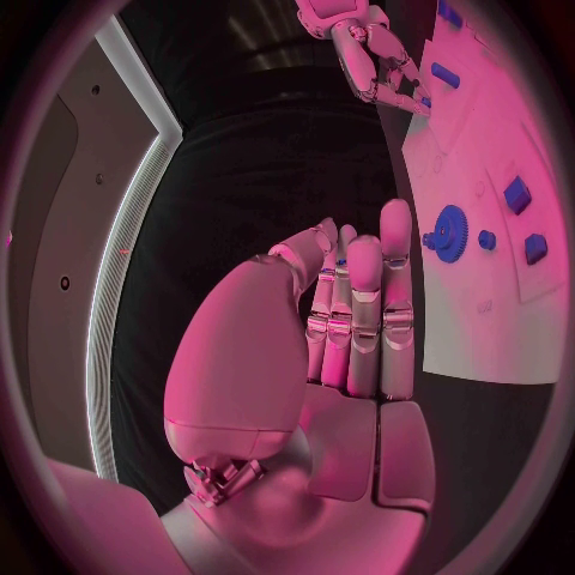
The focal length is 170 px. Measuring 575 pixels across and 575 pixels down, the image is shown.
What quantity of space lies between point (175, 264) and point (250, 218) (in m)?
0.487

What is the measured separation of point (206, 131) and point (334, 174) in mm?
1248

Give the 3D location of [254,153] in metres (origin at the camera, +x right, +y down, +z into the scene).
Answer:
(-0.214, -0.656, 0.860)

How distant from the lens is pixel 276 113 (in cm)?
94.3

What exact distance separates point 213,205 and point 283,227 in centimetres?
44.8

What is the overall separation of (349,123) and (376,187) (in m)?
0.467

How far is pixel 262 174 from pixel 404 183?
2.377 feet

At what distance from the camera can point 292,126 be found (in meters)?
0.865

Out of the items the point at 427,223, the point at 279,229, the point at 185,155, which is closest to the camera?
the point at 427,223

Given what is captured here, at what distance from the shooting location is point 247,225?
73.5 centimetres

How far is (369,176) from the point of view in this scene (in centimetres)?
68.0

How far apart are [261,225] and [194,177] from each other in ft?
2.320

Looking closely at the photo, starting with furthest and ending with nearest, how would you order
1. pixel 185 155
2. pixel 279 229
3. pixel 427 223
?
1. pixel 185 155
2. pixel 279 229
3. pixel 427 223

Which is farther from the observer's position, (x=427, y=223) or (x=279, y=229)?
(x=279, y=229)

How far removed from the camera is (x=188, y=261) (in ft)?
2.504

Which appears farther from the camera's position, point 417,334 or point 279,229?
point 279,229

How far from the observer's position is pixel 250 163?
84.2cm

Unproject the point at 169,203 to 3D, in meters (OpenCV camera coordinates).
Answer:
(-0.881, -0.495, 0.942)

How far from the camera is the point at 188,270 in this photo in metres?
0.751

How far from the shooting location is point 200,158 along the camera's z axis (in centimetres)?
99.0

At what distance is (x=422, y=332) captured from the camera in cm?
21.5

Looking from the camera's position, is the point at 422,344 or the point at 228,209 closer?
the point at 422,344

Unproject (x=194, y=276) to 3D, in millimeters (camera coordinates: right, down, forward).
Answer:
(-475, -45, 734)
